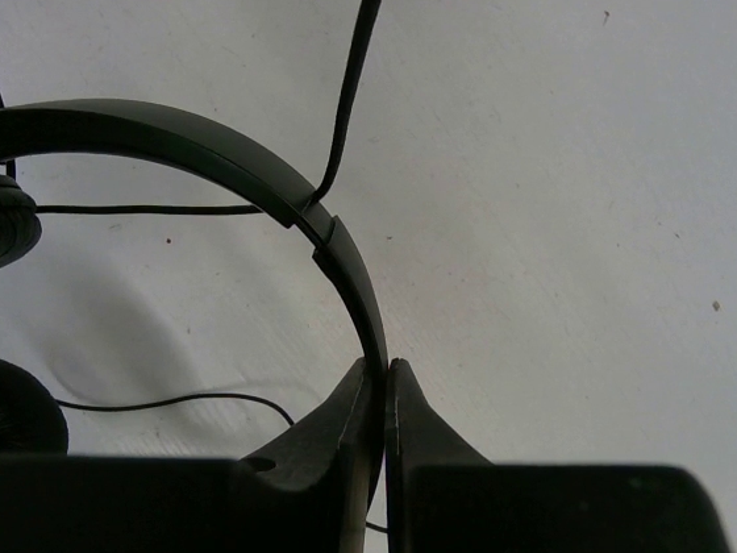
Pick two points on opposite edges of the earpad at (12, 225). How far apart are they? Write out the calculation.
Real size ≈ 2.1 cm
Edges: (12, 179), (12, 261)
Apparent size = 261 − 179 = 82 px
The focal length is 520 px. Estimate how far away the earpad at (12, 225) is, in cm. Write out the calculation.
Distance from the camera = focal length × real size ÷ apparent size = 520 × 2.1 ÷ 82 = 13.3 cm
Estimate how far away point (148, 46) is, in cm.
27.9
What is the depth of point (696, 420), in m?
0.343
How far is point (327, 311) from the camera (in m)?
0.296
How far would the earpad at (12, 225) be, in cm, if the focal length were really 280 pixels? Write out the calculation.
Distance from the camera = focal length × real size ÷ apparent size = 280 × 2.1 ÷ 82 = 7.2 cm
